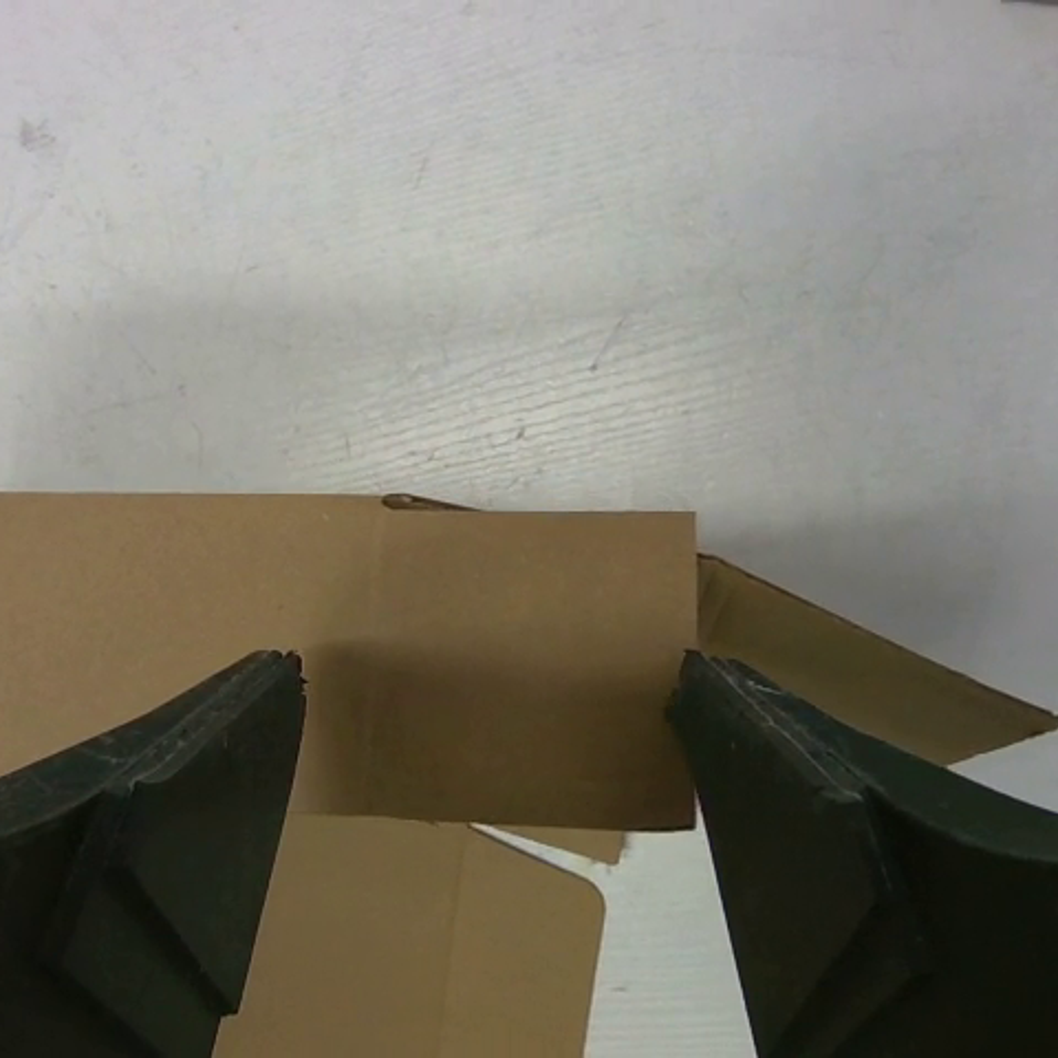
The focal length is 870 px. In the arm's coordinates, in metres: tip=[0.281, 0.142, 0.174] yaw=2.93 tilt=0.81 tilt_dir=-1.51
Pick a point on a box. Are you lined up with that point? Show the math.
Box: pixel (490, 655)
Where the gripper would land, going straight down: (487, 627)
Gap right in the picture ≈ 0.001 m
Gap up in the picture ≈ -0.005 m
Picture right, in the arm's axes = (cos(yaw), sin(yaw)) = (cos(2.93), sin(2.93)) = (-0.978, 0.210)
Picture up, in the arm's axes = (-sin(yaw), cos(yaw)) = (-0.210, -0.978)
Move = gap right × picture right + gap up × picture up = 0.001 × (-0.978, 0.210) + (-0.005) × (-0.210, -0.978) = (0.000, 0.005) m
Target = tip + move = (0.281, 0.142) + (0.000, 0.005) = (0.281, 0.147) m
Distance to move = √(0.000² + 0.005²) = 0.005 m
Lined up (within 0.02 m)? 0.005 < 0.02, so yes
